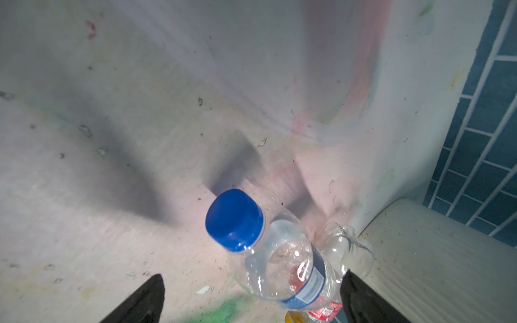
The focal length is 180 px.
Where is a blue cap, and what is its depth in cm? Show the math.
Location: (234, 222)
Edge pixels: (213, 201), (256, 240)
Span in pixels = √((256 - 213)² + (240 - 201)²) = 58 px
Physical span ≈ 3.2 cm
Depth = focal length · physical span / span in pixels = 180 · 3.2 / 58 = 9.9 cm
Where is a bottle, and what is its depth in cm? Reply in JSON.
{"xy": [280, 269], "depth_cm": 11.7}
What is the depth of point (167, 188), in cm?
10.3
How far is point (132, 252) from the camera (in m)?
0.110
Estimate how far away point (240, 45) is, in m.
0.087
